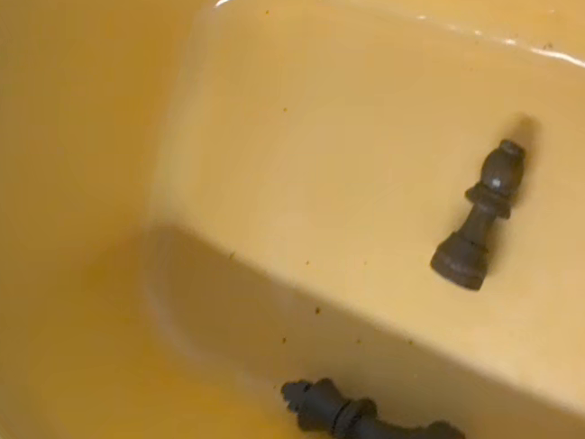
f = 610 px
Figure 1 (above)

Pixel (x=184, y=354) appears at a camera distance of 9.7 inches.
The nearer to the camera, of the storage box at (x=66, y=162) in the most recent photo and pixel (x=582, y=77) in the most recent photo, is pixel (x=582, y=77) in the most recent photo.
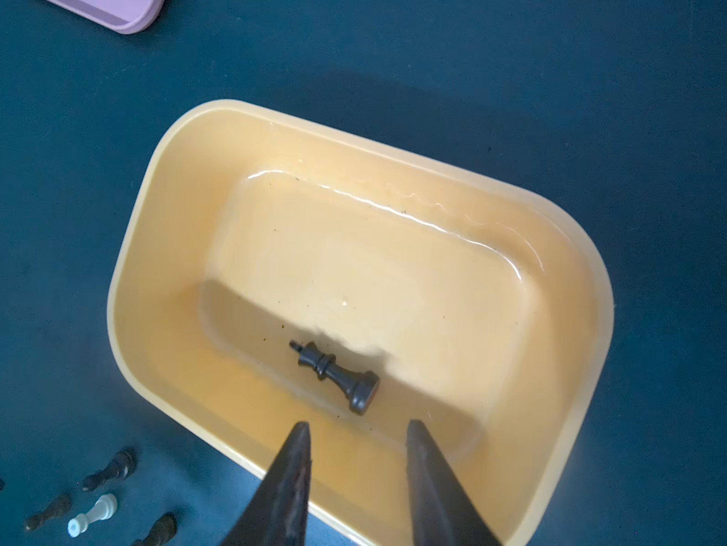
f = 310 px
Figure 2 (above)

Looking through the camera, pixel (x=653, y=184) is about 7.3 inches away.
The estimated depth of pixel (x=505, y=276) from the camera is 7.7 inches.
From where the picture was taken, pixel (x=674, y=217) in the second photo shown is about 7.2 inches away.
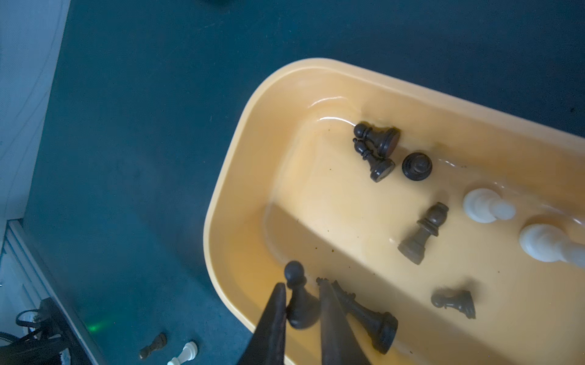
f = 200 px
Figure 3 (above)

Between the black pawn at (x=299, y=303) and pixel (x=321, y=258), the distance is 4.0 inches.
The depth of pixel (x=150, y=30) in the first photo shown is 8.8 inches.
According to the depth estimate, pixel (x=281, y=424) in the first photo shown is 8.7 inches from the camera.
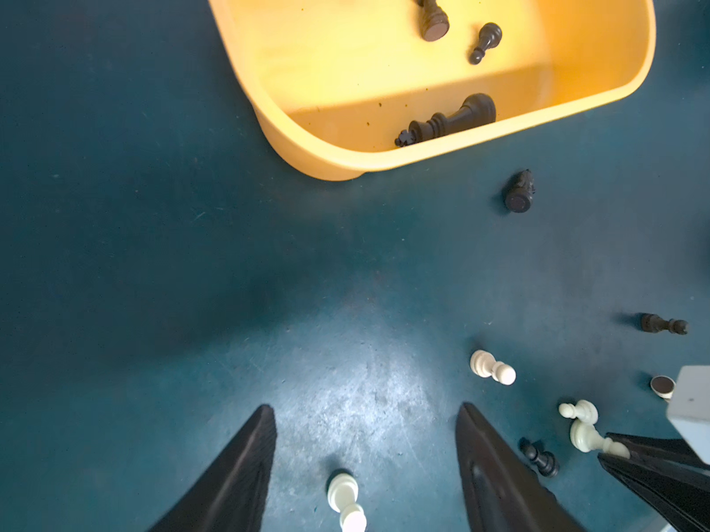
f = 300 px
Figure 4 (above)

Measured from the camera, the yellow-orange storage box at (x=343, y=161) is 4.3 inches away.
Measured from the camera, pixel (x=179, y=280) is 5.9 inches away.
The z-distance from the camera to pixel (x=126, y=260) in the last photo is 5.7 inches.
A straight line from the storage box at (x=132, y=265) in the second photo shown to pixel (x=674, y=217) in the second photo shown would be 12.5 inches long.
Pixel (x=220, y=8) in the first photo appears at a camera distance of 9.1 inches.
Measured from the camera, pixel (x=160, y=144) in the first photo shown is 9.7 inches away.
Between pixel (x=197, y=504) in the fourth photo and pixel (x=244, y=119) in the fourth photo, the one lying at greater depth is pixel (x=244, y=119) in the fourth photo.
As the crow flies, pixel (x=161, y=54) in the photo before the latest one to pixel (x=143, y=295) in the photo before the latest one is 12.1 inches.
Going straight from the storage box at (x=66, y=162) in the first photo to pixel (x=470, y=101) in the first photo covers 5.2 inches.
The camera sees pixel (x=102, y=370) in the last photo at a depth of 5.5 inches.
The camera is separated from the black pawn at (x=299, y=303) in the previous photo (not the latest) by 3.4 inches.
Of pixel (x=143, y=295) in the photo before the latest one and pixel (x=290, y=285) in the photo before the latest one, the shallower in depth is pixel (x=290, y=285) in the photo before the latest one.
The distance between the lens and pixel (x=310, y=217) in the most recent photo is 6.7 inches.
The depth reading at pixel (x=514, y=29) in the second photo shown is 8.0 inches.
